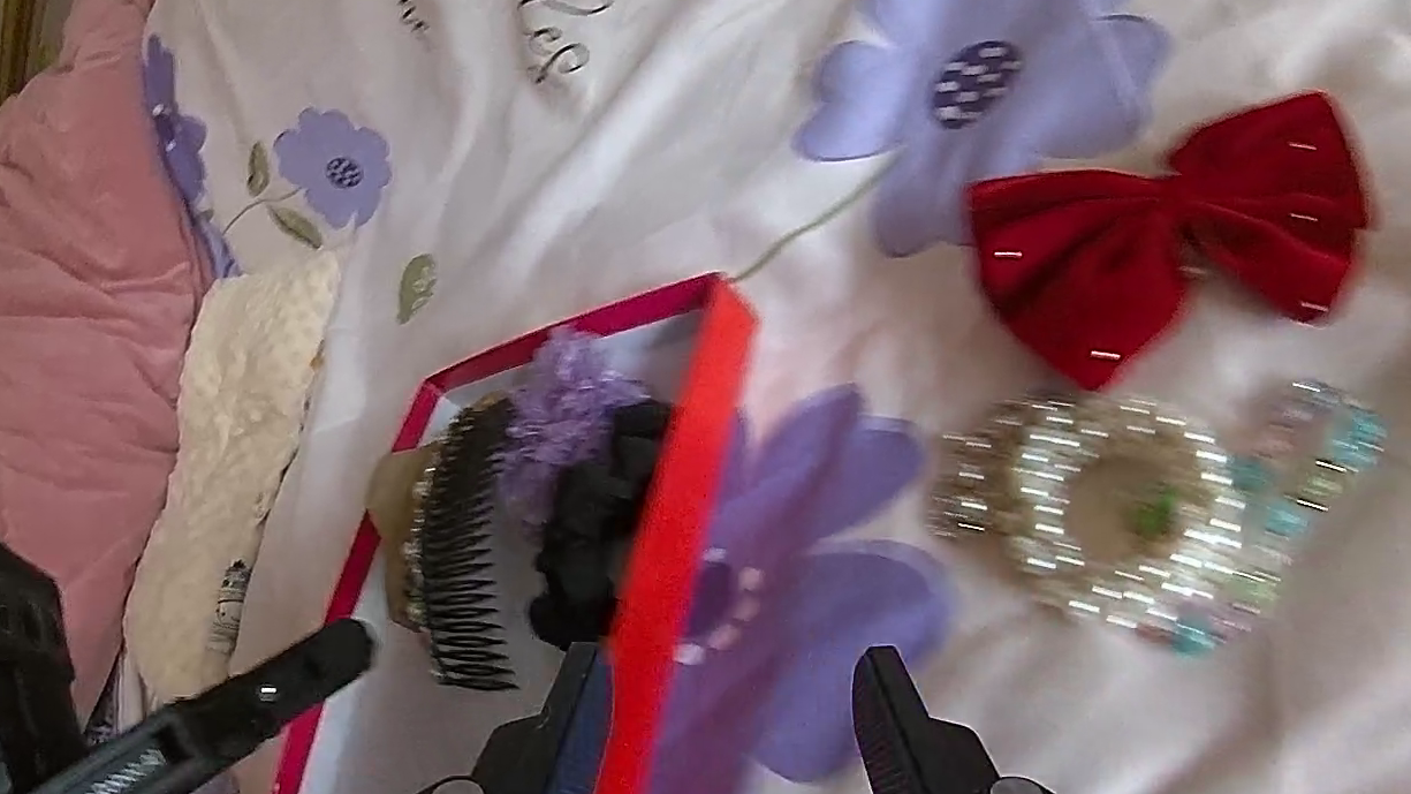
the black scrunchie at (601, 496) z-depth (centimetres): 20.1
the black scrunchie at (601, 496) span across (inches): 1.0
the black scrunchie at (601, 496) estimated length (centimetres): 8.0
